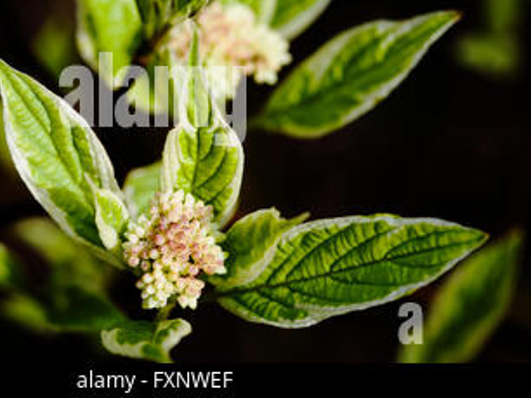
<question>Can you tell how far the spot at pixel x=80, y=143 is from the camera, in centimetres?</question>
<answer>27.2</answer>
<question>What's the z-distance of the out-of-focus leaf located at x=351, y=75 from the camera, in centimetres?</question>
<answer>30.6</answer>
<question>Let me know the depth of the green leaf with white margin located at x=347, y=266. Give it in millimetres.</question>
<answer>265</answer>
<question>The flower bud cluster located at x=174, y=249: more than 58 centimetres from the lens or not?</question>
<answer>No</answer>
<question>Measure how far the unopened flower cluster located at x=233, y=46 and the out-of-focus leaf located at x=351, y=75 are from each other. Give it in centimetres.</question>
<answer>3.1</answer>
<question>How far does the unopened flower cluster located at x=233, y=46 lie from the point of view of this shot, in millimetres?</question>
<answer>304</answer>
